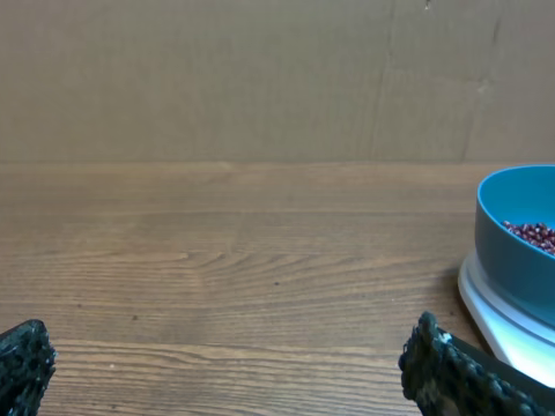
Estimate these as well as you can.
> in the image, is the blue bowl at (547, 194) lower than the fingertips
No.
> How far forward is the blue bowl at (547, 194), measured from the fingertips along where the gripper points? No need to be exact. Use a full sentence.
The forward distance from the fingertips along the gripper's pointing direction to the blue bowl is 0.23 m.
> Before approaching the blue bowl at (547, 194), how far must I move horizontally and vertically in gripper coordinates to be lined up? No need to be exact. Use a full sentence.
The in-plane displacement from the gripper axis to the blue bowl at (547, 194) amounts to 0.28 m right and 0.06 m down.
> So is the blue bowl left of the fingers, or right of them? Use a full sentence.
Relative to my fingers, the blue bowl is on my right.
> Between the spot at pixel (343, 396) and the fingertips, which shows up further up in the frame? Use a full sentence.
In the frame, the fingertips appear further up.
